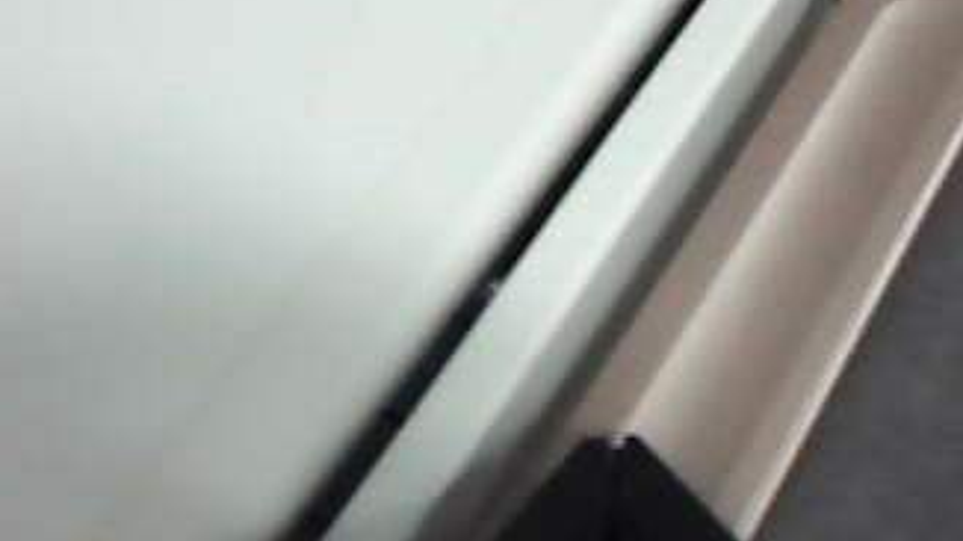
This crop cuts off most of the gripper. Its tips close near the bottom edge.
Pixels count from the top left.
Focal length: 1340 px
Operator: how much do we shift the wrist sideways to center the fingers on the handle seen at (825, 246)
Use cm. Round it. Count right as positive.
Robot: 2
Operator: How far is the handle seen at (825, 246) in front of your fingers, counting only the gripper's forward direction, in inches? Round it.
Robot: 1
